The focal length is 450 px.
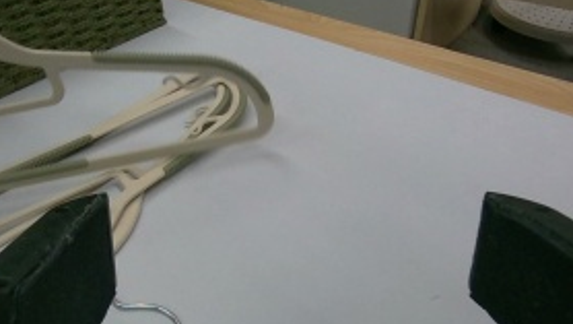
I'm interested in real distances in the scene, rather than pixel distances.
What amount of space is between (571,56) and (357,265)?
1830 mm

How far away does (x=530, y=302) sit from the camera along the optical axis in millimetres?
85

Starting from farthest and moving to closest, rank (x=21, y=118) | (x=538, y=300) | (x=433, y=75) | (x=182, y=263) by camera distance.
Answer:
1. (x=433, y=75)
2. (x=21, y=118)
3. (x=182, y=263)
4. (x=538, y=300)

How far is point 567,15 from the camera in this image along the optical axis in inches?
68.68

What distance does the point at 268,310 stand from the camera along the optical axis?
235 millimetres

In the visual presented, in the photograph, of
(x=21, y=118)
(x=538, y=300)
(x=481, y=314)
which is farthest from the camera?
(x=21, y=118)

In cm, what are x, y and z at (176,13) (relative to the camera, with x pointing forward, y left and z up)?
(55.9, 13.8, 18.4)

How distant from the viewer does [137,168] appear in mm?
327

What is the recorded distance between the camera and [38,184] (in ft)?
1.030

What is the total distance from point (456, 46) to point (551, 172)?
1.644 m

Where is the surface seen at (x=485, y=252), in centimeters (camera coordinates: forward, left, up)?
(9.8, -4.2, -2.0)

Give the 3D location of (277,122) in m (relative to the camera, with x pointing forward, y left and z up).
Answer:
(0.370, 0.008, 0.032)

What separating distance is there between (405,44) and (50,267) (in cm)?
50.1

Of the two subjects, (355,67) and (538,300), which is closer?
(538,300)

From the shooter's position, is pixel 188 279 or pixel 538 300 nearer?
pixel 538 300

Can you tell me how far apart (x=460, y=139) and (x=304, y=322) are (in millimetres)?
197

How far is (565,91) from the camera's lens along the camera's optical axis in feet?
1.412

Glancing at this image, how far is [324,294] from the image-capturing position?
24.4 centimetres

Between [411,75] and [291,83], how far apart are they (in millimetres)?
109

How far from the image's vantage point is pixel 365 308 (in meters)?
0.236

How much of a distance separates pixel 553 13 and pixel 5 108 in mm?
1906

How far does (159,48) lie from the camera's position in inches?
18.95
